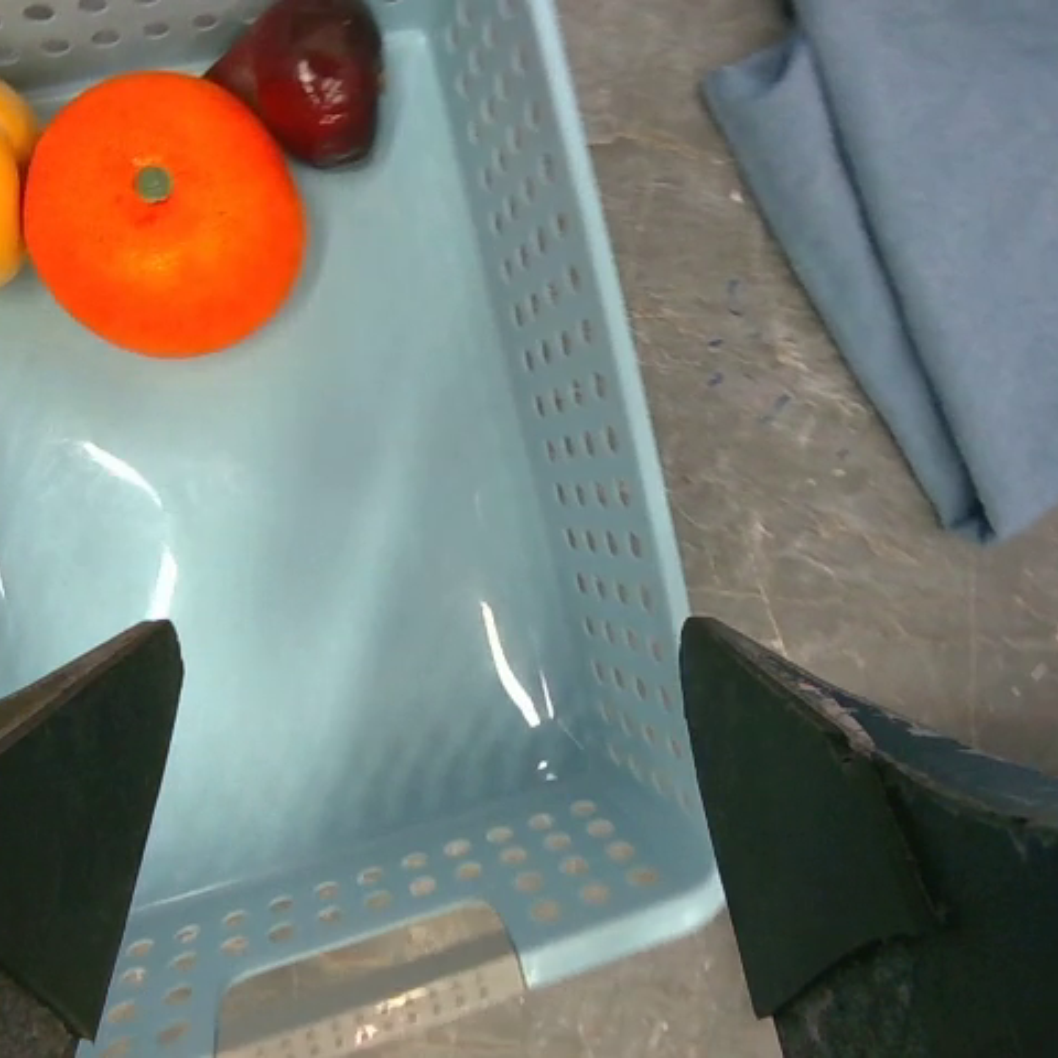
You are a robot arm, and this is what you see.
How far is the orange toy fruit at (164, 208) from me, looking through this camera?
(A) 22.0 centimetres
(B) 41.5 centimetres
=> (A) 22.0 centimetres
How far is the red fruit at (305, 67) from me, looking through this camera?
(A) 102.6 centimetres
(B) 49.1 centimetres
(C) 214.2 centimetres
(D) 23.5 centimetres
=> (D) 23.5 centimetres
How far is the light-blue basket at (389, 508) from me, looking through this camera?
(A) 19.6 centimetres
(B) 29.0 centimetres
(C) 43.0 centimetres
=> (B) 29.0 centimetres
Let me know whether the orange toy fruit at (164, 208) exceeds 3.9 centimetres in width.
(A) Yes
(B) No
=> (A) Yes
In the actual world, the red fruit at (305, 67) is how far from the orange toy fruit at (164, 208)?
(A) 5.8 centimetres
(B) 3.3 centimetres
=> (A) 5.8 centimetres
